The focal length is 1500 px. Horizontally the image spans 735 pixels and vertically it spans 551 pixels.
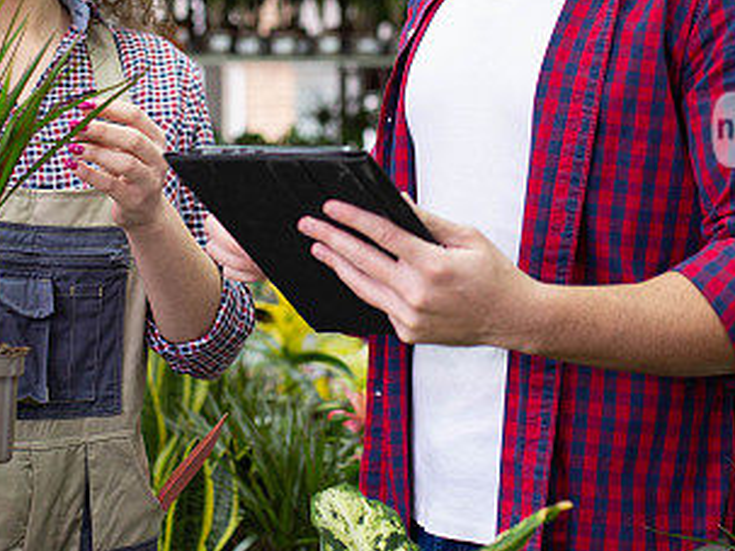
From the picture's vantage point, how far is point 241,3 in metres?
5.38

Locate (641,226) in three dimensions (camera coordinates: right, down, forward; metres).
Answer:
(0.26, -0.05, 1.46)

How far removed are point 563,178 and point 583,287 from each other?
183 millimetres

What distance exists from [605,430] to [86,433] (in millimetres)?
548

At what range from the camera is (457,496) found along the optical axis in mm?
1549

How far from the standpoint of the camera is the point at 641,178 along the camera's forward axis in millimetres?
1450

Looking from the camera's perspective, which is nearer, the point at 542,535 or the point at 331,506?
the point at 331,506

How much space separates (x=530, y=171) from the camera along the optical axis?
1.48 m

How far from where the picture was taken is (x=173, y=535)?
2.72m

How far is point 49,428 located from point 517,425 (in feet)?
1.61

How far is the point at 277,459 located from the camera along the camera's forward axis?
284 cm

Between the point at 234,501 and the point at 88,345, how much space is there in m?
1.16

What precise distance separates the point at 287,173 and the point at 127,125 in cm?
29

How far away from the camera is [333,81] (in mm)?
6235

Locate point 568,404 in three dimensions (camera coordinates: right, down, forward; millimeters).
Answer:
(194, 123, 1487)

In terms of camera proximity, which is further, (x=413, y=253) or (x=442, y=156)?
(x=442, y=156)

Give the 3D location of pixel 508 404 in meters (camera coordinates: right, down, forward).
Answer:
(0.14, 0.12, 1.51)

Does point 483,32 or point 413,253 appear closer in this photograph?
point 413,253

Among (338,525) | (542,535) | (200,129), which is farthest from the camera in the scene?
(200,129)

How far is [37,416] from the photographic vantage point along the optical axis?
1.59 metres

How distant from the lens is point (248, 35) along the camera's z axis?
5.45 meters

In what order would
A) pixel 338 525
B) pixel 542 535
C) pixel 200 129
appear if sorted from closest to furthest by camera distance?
pixel 338 525 < pixel 542 535 < pixel 200 129

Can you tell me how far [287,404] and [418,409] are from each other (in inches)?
61.7
